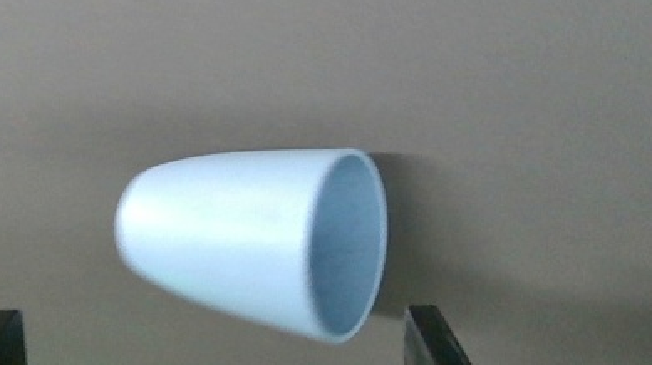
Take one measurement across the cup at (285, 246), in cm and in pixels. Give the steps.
Real span ≈ 12.4 cm
Endpoints: (118, 246), (386, 246)
Span in pixels = 386 − 118 = 268 px
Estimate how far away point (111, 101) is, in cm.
35.4
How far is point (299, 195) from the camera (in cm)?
24.6
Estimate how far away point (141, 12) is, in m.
0.333
